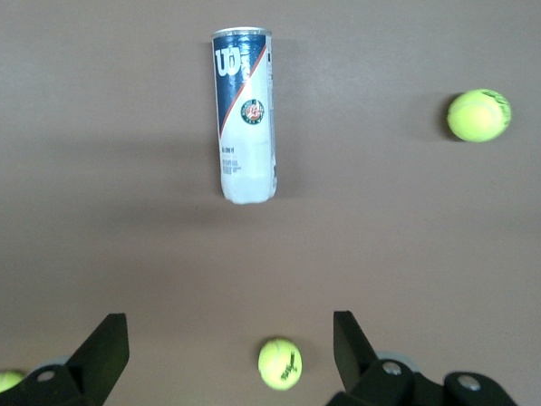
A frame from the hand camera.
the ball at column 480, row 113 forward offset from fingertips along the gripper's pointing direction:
27.5 centimetres
